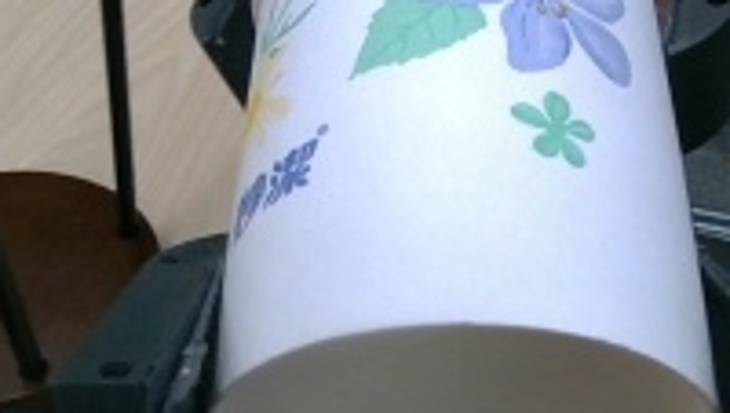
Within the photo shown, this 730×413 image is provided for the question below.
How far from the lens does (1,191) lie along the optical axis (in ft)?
0.956

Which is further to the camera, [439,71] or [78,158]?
[78,158]

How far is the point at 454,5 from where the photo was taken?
0.077 metres

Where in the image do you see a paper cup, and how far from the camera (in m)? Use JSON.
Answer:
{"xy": [461, 148], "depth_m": 0.067}

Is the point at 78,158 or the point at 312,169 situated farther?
the point at 78,158

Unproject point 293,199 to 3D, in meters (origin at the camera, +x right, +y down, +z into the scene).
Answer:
(-0.006, -0.001, 0.071)

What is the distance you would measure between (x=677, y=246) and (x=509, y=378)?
0.067ft

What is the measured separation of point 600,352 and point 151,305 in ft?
0.139

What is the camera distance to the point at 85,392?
64mm

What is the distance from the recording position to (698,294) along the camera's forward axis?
2.85 inches

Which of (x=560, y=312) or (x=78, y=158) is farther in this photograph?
(x=78, y=158)

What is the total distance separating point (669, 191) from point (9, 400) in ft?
0.674

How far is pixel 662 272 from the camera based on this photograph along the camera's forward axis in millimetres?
67

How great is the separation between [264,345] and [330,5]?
37 millimetres

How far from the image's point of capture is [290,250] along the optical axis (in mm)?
69

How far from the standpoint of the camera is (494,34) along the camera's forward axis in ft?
0.245

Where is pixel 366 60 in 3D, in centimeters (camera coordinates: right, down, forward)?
(0.0, -1.4, 7.6)

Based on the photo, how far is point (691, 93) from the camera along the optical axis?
113mm
